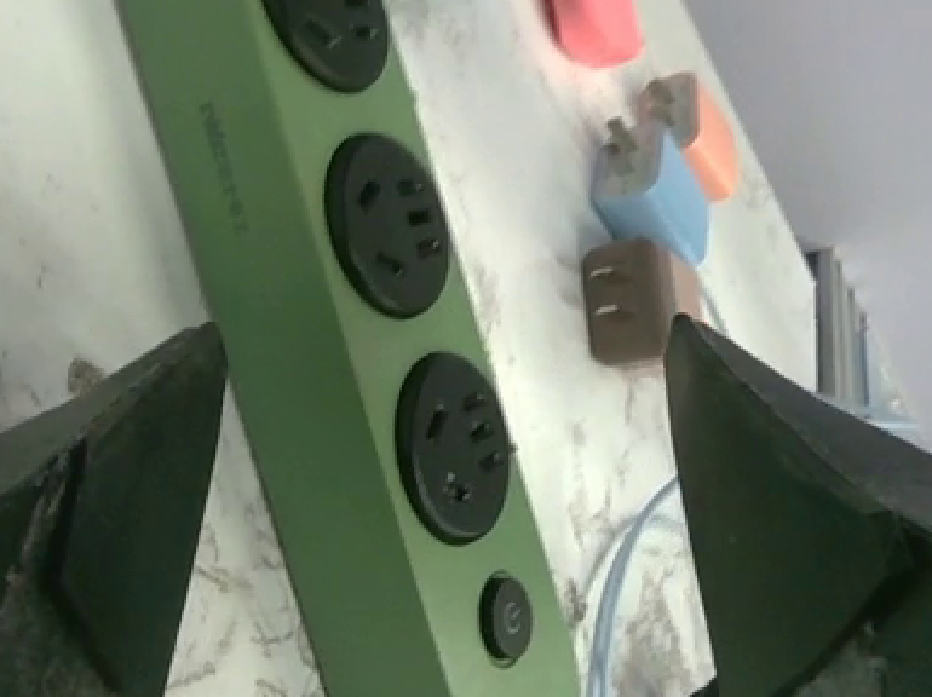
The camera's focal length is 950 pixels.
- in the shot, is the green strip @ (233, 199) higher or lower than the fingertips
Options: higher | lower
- higher
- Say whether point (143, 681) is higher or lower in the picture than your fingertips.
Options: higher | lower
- lower
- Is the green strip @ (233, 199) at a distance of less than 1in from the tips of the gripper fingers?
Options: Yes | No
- No
